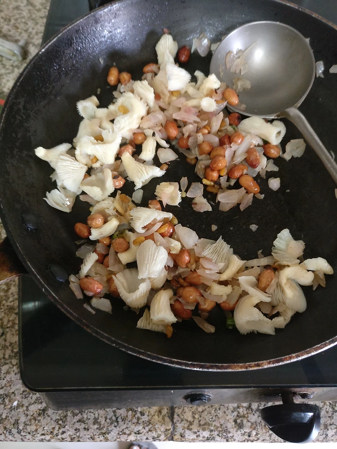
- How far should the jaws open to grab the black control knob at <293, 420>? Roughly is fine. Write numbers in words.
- five centimetres
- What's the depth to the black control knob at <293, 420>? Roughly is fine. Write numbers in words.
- thirty-four centimetres
